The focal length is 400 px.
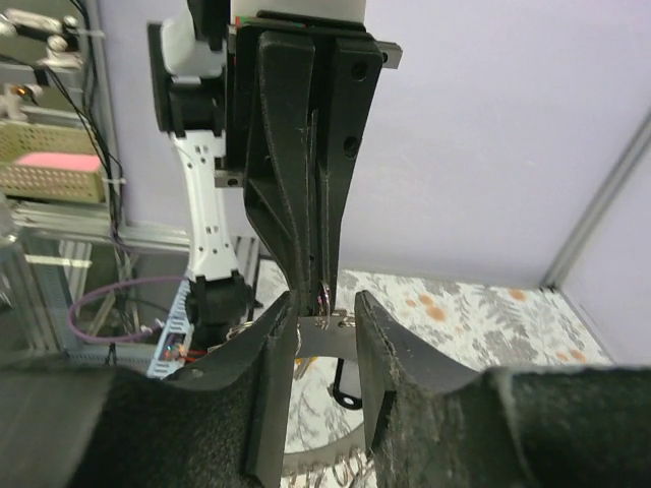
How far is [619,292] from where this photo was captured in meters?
0.80

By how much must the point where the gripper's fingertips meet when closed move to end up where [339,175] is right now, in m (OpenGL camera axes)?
(0.005, 0.052, -0.033)

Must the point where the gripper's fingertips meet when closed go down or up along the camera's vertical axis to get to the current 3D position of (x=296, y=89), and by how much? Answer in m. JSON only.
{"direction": "up", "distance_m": 0.084}

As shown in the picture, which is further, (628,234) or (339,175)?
(628,234)

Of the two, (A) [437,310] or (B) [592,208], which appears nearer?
(A) [437,310]

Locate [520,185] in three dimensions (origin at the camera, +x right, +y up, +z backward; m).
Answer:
(0.404, 0.133, -0.836)

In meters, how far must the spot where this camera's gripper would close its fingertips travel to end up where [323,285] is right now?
0.03

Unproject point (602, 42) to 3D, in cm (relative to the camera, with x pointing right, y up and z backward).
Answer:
(47.3, 35.8, -68.1)

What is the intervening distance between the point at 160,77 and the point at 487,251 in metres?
0.77

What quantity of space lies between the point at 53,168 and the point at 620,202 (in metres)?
1.20

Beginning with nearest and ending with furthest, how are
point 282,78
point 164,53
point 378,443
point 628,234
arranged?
point 378,443, point 282,78, point 164,53, point 628,234

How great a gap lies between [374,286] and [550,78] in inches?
19.93

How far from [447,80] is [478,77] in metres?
0.06

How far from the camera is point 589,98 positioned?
735 mm

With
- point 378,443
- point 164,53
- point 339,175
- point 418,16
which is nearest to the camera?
point 378,443

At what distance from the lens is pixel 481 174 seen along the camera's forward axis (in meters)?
0.82

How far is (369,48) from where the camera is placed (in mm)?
165

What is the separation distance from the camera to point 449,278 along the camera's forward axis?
3.119ft

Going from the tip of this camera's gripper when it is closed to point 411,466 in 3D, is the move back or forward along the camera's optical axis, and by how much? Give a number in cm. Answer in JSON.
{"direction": "back", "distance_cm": 8.6}

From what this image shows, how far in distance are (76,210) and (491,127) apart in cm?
88.0

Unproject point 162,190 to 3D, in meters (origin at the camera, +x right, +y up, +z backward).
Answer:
(-0.338, 0.118, -0.805)

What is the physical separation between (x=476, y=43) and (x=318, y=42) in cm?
63.2

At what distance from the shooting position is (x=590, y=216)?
87.0 cm

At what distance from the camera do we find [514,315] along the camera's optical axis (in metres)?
0.83

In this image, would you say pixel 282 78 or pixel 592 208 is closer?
pixel 282 78

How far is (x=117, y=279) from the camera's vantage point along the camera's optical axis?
779 millimetres

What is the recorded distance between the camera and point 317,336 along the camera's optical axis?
0.623 ft
